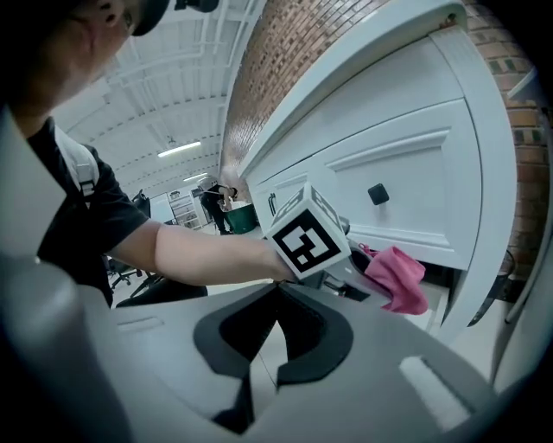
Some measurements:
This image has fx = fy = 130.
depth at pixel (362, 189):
213 mm
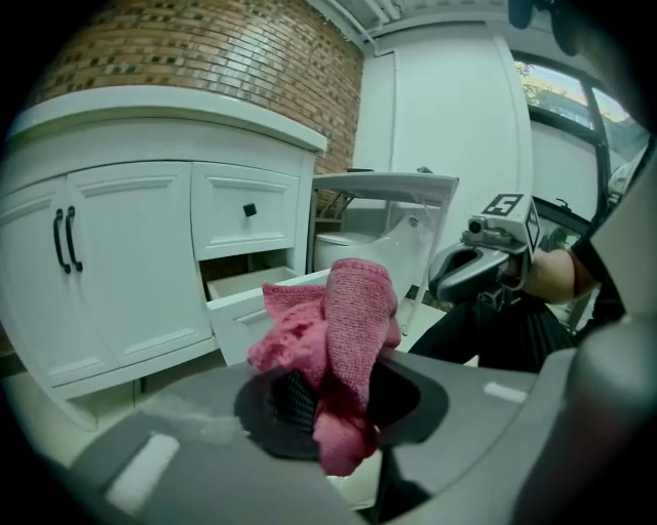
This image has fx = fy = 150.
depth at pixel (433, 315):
924 mm
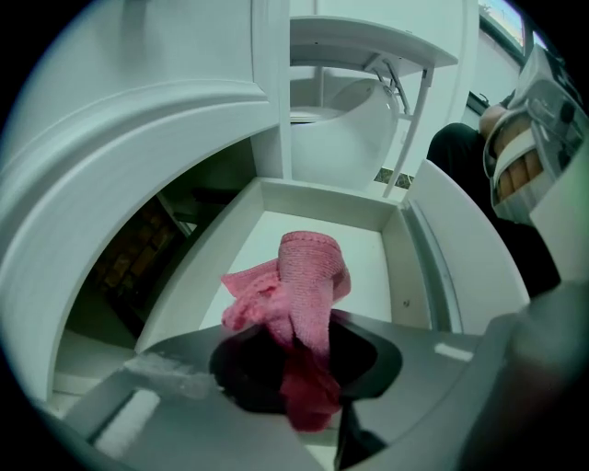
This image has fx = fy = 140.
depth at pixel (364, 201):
189 mm
